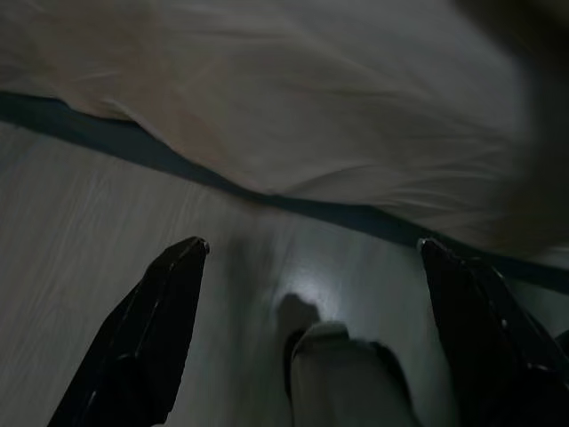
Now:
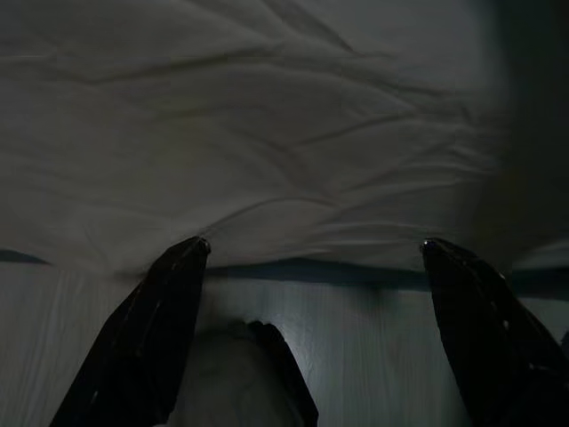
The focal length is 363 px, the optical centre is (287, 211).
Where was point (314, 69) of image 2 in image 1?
[405, 123]
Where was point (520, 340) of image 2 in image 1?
on the gripper
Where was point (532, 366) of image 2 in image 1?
on the gripper
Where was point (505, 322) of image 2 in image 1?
on the gripper
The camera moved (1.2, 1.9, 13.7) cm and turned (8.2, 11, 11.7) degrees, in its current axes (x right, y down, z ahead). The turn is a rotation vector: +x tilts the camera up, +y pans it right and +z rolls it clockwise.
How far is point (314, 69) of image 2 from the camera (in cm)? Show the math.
In image 1: (405, 123)
Lens distortion: small
Corrected for the turn = (405, 123) rotated by (-8.2, -11, -11.7) degrees = (316, 165)
Parallax in y = 165 - 69 = 96 px
Pixels from centre = 165 - 211 = -46 px
Depth = (focal length * move down - pixels from centre * move ahead) / parallax = (363 * 1.9 - (-46) * 13.7) / 96 = (689.7 - (-630.2)) / 96 = 1319.9 / 96 = 13.7 cm
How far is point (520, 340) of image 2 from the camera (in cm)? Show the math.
In image 1: it moves with the camera, so can't triangulate
Depth by eye: about 6.8 cm
